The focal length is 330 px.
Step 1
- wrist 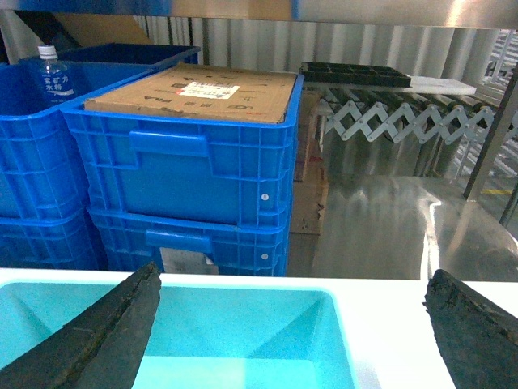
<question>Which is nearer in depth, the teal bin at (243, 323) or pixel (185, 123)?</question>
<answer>The teal bin at (243, 323) is nearer.</answer>
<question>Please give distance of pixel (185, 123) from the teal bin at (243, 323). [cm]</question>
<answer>24.9 cm or so.</answer>
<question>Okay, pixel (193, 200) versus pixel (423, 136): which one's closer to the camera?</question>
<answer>That's pixel (193, 200).</answer>
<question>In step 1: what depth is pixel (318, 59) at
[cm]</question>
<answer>Roughly 181.2 cm.</answer>
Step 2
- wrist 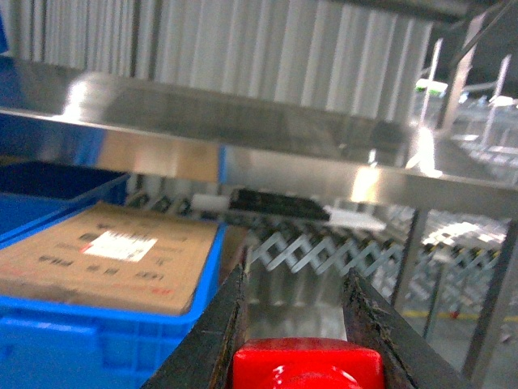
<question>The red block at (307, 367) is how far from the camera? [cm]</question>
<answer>The red block at (307, 367) sits about 6.7 cm away.</answer>
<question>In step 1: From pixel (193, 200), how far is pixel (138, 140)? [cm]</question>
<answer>Somewhere around 11.3 cm.</answer>
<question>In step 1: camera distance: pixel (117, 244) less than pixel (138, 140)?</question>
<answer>no</answer>
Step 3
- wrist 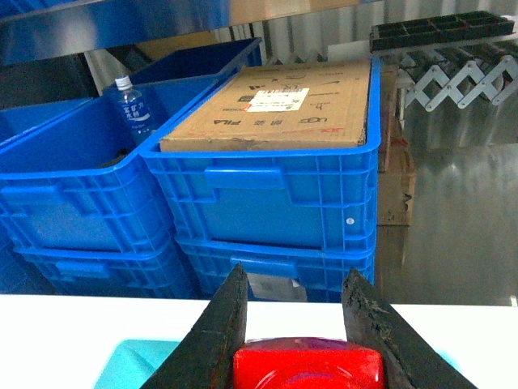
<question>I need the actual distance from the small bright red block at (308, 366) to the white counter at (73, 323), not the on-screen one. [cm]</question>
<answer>Somewhere around 53.8 cm.</answer>
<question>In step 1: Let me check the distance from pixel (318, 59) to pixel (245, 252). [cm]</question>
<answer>approx 161.2 cm</answer>
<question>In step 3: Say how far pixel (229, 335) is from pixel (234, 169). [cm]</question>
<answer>~34.1 cm</answer>
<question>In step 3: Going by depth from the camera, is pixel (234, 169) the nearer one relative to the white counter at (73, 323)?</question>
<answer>yes</answer>
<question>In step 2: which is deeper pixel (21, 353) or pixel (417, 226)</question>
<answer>Pixel (417, 226) is further away.</answer>
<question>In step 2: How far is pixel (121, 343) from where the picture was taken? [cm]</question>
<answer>Approximately 37.1 cm.</answer>
